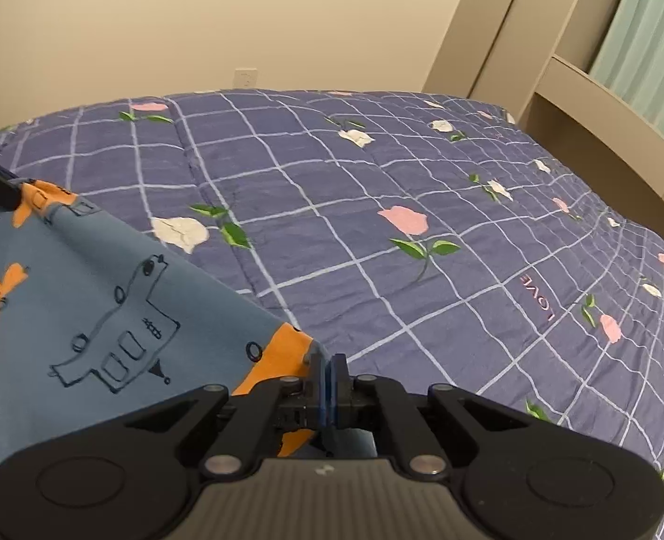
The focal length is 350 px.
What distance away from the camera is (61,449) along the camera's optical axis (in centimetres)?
4.4

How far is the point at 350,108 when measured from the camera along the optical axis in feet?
1.668

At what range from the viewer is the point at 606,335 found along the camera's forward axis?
0.317 meters

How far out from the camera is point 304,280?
0.802 ft

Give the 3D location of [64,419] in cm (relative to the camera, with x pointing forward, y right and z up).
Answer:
(11.2, -12.0, -6.6)

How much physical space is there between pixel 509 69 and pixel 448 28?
404 mm

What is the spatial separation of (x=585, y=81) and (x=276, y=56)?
1237 mm

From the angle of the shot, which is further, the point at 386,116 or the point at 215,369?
the point at 386,116

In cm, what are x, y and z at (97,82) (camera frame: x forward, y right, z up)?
(83.1, -76.9, 62.8)

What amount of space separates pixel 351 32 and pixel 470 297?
134.9 cm

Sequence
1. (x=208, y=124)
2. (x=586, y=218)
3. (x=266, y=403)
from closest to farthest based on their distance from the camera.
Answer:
(x=266, y=403), (x=208, y=124), (x=586, y=218)

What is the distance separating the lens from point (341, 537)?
1.47 inches

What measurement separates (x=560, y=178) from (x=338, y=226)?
67.6 centimetres

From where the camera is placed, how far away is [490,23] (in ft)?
3.878

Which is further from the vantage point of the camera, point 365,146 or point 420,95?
point 420,95

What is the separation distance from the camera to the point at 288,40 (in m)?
1.100

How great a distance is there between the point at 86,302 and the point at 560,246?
53.5 cm

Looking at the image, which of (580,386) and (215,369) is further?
(580,386)

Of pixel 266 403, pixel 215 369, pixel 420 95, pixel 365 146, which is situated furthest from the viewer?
pixel 420 95

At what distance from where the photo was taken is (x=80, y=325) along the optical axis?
0.470 feet

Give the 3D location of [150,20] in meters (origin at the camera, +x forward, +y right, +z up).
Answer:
(0.782, -0.571, 0.799)

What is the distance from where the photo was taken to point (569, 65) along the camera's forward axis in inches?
39.40

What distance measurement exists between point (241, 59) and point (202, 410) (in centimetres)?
131.7
